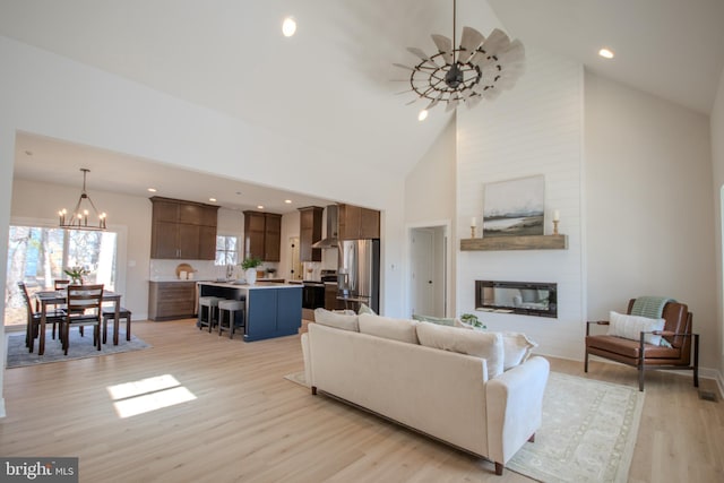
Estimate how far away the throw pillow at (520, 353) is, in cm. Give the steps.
Endpoints: (507, 332), (507, 370)
Actual size ≈ 26.4 cm
Size in pixels = 370 - 332 = 38 px
Focal length ≈ 350 px
Depth = focal length × actual size / size in pixels = 350 × 26.4 / 38 = 243.2 cm
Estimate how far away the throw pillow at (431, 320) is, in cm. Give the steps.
Endpoints: (412, 317), (454, 322)
Actual size ≈ 36.2 cm
Size in pixels = √((454 - 412)² + (322 - 317)²) = 42 px
Depth = focal length × actual size / size in pixels = 350 × 36.2 / 42 = 301.7 cm
